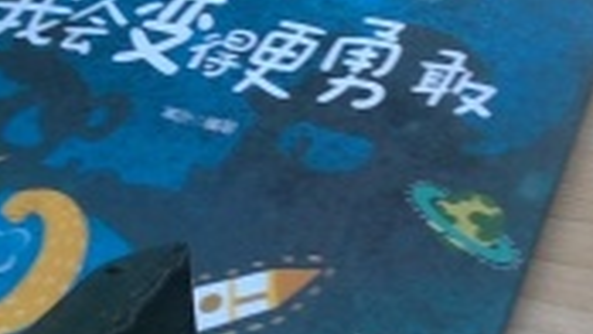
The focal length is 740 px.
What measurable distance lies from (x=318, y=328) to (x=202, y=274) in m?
0.03

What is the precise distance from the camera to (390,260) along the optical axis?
0.16 meters

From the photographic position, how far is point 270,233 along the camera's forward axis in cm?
17.2

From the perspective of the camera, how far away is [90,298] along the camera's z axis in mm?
83

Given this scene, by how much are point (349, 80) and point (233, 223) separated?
51 millimetres

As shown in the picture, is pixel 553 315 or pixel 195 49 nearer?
pixel 553 315

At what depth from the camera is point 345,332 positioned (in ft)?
0.49

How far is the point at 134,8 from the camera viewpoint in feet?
0.79

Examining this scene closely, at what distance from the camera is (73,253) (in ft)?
0.60

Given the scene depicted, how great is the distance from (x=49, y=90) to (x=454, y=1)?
0.12 m

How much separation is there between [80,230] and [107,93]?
0.154ft

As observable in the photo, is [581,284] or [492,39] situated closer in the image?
[581,284]

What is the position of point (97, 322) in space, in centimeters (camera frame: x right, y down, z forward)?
(-2.0, 1.6, 7.7)

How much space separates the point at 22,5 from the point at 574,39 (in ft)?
0.57

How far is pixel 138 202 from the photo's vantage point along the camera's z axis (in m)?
0.19

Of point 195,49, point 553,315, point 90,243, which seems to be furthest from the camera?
point 195,49

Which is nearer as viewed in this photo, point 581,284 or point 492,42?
point 581,284

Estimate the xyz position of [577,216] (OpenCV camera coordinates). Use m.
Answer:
(0.067, 0.012, 0.169)

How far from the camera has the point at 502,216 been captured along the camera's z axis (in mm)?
159

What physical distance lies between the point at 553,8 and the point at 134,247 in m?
0.13

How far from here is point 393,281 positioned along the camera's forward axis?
0.16 metres

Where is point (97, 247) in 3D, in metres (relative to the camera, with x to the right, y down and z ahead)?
(-0.046, 0.019, 0.183)

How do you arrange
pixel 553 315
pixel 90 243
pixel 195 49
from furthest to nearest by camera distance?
pixel 195 49, pixel 90 243, pixel 553 315
